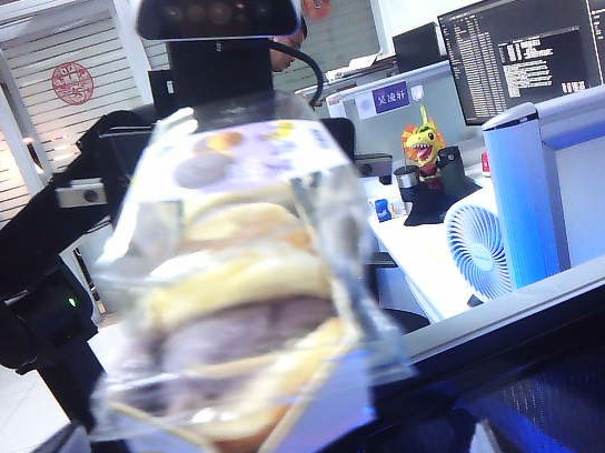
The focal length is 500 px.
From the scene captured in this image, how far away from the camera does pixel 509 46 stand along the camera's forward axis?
49.96 inches

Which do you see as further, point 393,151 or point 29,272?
point 393,151

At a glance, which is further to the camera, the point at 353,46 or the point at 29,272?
the point at 353,46

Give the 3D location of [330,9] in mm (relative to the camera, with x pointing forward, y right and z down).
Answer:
(2922, 164, -1252)

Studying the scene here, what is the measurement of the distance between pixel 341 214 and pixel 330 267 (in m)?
0.017

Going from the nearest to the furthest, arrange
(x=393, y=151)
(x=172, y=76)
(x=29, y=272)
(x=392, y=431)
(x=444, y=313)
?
(x=172, y=76)
(x=392, y=431)
(x=29, y=272)
(x=444, y=313)
(x=393, y=151)

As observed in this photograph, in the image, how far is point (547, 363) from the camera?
35.5 centimetres

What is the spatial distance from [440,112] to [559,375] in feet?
4.418

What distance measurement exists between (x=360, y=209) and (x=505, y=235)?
0.427m

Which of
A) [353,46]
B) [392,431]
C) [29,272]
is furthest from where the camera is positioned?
[353,46]

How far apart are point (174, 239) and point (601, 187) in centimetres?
52.1

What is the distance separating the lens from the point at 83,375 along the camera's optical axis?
1.677 ft

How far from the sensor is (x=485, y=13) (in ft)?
4.282

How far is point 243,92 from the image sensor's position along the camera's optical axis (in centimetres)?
26.0

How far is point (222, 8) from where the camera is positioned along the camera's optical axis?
0.224m

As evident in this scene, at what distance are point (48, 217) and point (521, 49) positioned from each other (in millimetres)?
1184

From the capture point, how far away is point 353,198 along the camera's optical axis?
150 millimetres

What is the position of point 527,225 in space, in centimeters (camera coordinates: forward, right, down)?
(50.8, 23.0, -0.1)

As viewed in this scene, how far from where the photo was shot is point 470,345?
1.084ft

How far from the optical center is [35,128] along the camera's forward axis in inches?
126.81

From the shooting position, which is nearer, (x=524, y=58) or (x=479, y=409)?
(x=479, y=409)

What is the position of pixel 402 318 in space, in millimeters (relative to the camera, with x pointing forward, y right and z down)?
(1441, 286, 264)

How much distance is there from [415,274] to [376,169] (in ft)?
2.887
